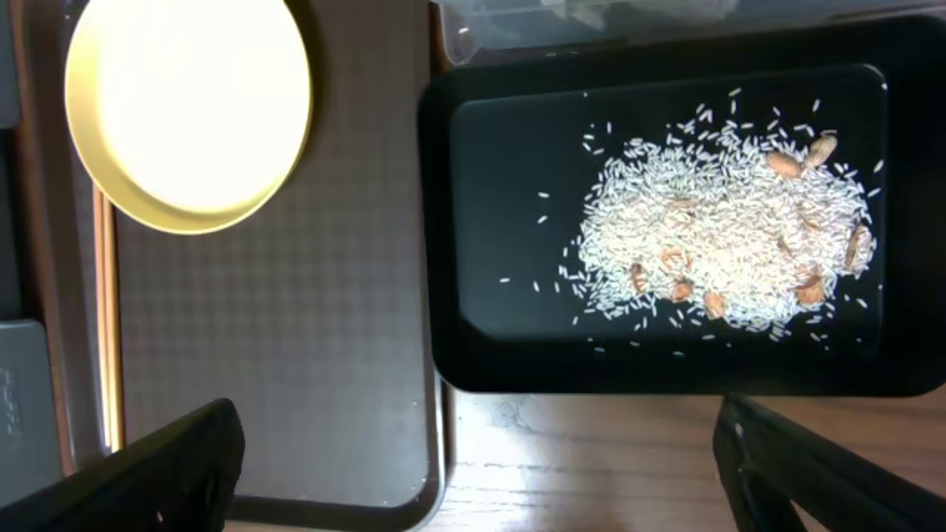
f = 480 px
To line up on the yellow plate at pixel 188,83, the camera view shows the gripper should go up.
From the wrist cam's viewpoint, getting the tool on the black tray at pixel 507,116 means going up.
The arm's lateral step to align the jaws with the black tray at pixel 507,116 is 0.023 metres to the right.
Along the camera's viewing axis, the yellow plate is 0.330 metres out.
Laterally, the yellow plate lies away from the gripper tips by 0.196 metres to the left.
